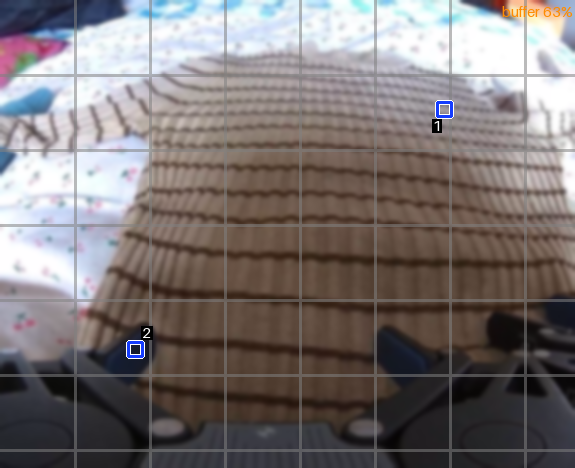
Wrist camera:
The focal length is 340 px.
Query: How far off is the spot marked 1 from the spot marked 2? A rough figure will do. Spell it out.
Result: Thirty-five centimetres.
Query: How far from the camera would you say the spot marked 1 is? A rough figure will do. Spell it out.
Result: Thirty-one centimetres.
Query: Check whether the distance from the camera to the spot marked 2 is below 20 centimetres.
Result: Yep.
